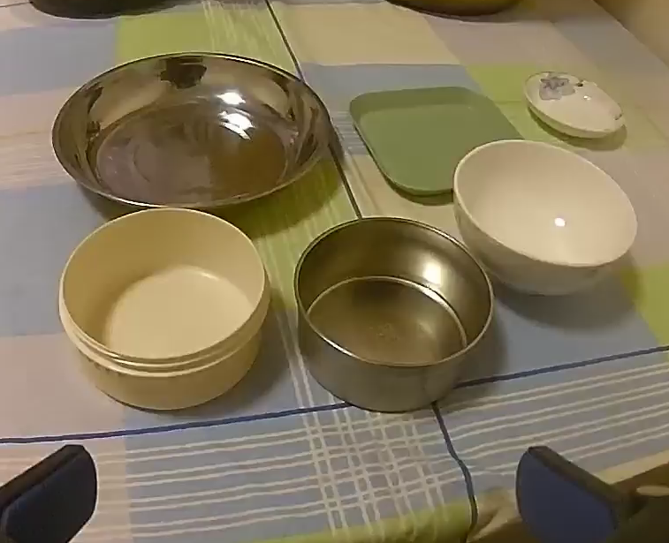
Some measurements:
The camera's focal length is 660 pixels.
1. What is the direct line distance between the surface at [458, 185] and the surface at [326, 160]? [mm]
143 mm
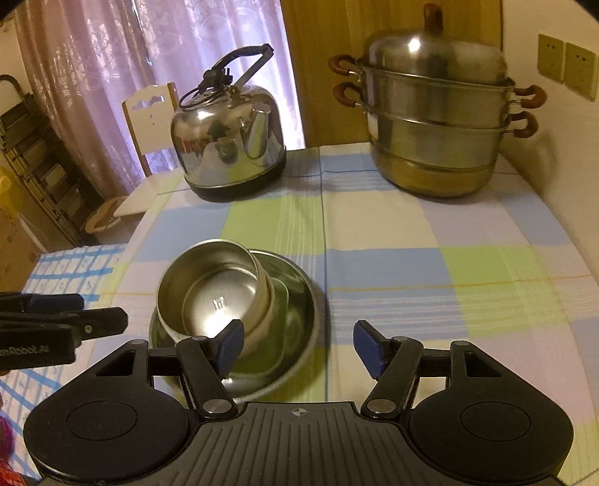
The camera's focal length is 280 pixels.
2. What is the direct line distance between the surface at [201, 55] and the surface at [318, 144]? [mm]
1034 mm
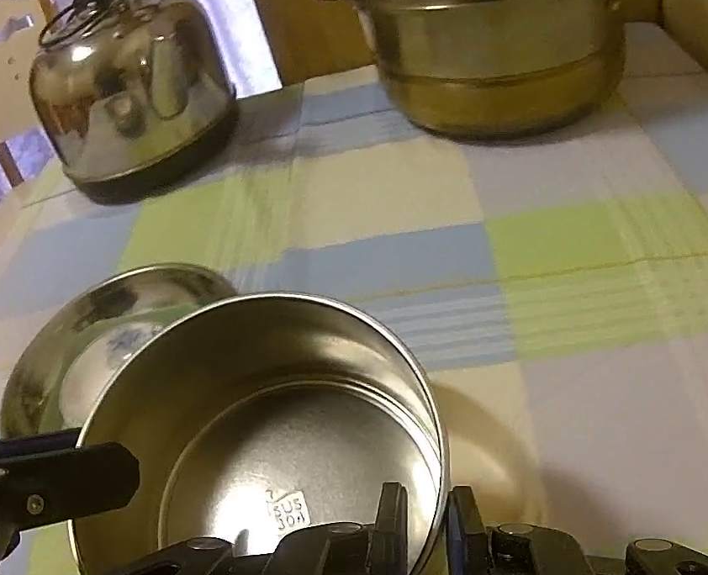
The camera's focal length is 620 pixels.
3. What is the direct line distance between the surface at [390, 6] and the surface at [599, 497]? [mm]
427 mm
